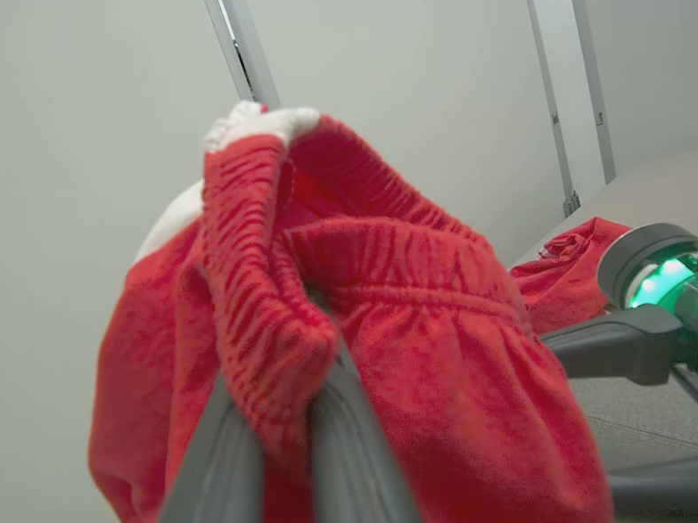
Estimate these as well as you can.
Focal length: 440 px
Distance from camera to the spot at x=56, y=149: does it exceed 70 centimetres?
no

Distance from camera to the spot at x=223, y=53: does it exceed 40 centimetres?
yes

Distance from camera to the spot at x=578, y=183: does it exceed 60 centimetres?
yes

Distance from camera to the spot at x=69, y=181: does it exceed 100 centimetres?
no

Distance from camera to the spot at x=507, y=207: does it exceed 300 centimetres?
no

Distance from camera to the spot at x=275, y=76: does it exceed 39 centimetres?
yes

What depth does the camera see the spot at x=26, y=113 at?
Along the camera's viewing axis, the spot at x=26, y=113 is 49 centimetres out.

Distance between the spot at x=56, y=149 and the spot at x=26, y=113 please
The Euclidean distance from the spot at x=56, y=149 to the spot at x=26, y=113 measures 5 centimetres.

